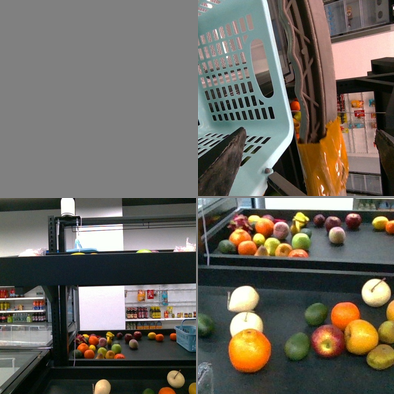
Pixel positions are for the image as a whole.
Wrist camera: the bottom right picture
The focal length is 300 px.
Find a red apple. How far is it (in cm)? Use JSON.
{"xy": [327, 340], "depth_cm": 70.5}
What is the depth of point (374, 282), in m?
0.929
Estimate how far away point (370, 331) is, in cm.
72.3
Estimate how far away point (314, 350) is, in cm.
72.5
